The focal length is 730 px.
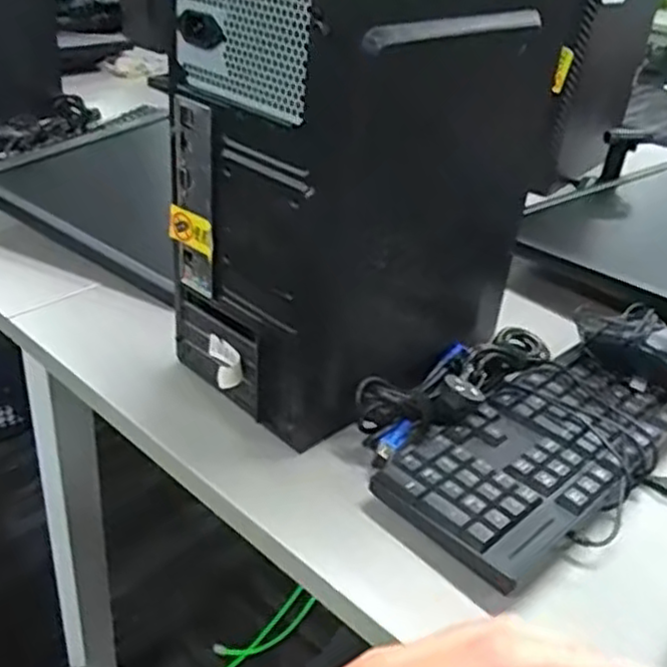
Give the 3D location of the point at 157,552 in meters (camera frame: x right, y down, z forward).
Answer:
(-0.339, 0.421, 1.399)

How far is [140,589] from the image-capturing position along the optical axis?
134.5cm

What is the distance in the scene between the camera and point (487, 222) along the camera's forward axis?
25.20 inches

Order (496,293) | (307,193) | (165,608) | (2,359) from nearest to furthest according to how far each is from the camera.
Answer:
(307,193), (496,293), (165,608), (2,359)

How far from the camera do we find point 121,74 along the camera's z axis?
157.7 centimetres

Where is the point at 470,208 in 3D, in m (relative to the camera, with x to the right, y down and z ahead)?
(0.112, -0.102, 0.595)

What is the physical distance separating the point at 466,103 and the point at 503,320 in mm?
276

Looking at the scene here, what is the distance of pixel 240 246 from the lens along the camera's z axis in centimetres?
54.1

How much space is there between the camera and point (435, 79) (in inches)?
18.99

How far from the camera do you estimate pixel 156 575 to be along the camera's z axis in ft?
4.446

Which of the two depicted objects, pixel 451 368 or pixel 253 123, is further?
pixel 451 368

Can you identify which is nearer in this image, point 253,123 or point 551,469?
point 253,123

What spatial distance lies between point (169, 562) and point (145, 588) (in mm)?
61

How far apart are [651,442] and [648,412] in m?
0.042

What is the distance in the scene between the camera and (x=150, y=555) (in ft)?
4.567

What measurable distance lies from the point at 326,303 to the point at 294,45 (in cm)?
18.3

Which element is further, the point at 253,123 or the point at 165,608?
the point at 165,608

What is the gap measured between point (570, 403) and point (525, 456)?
0.090 metres

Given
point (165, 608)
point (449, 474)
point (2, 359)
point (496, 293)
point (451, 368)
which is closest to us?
point (449, 474)

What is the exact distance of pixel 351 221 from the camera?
19.96 inches

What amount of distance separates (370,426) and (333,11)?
324 millimetres

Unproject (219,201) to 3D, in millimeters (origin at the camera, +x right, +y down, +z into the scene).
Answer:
(-87, -101, 548)

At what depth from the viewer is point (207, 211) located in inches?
22.28
